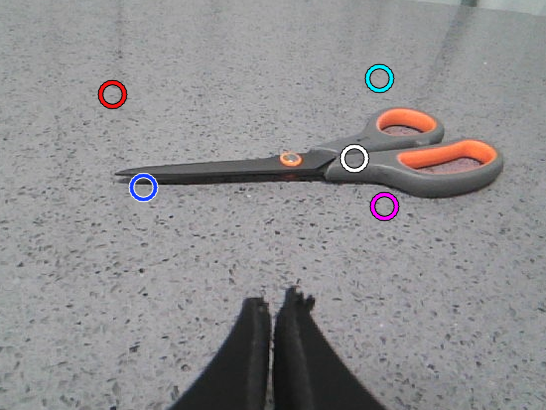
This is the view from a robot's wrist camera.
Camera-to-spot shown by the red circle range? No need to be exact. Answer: 11 in.
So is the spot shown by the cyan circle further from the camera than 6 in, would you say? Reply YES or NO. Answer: YES.
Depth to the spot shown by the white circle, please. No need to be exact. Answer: 10 in.
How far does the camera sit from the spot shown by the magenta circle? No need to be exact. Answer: 9 in.
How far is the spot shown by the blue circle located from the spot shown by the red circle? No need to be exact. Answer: 4 in.
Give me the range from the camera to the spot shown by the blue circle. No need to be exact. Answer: 9 in.
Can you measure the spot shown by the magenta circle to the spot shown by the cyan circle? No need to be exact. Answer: 6 in.
